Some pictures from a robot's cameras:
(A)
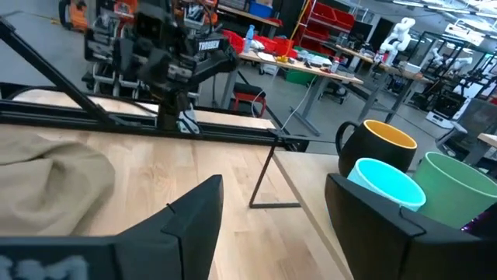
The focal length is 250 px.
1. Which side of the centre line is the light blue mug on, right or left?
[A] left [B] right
[B] right
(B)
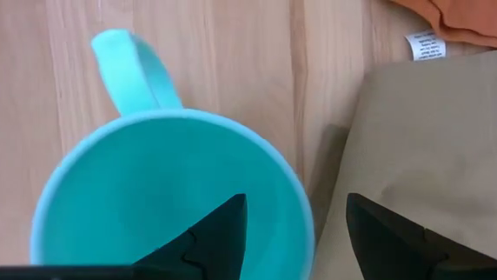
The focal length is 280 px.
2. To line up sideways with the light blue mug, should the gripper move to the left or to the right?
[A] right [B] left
[B] left
